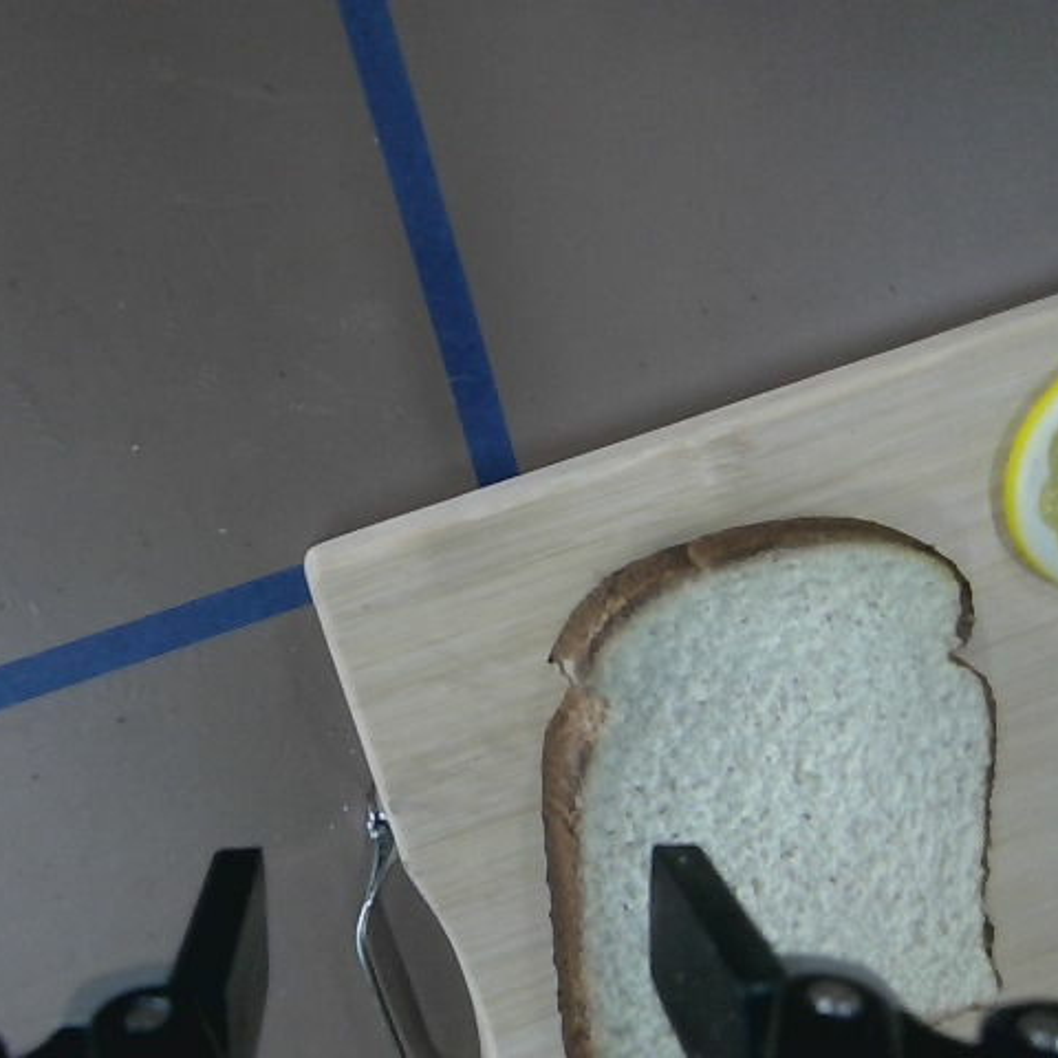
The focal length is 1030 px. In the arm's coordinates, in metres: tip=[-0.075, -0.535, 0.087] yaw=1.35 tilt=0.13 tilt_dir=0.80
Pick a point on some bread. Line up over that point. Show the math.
Bread: pixel (774, 706)
Going straight down, the gripper lands at: (394, 725)
Gap right in the image ~ 0.084 m
Gap up in the image ~ 0.004 m
Image right, in the arm's axes = (cos(yaw), sin(yaw)) = (cos(1.35), sin(1.35)) = (0.219, 0.976)
Image up, in the arm's axes = (-sin(yaw), cos(yaw)) = (-0.976, 0.219)
Move = gap right * image right + gap up * image up = 0.084 * (0.219, 0.976) + 0.004 * (-0.976, 0.219) = (0.014, 0.083) m
Target = tip + move = (-0.075, -0.535) + (0.014, 0.083) = (-0.061, -0.452) m
Length of the move = sqrt(0.014**2 + 0.083**2) = 0.084 m
Lined up before moving (within 0.02 m)? 0.084 >= 0.02, so no
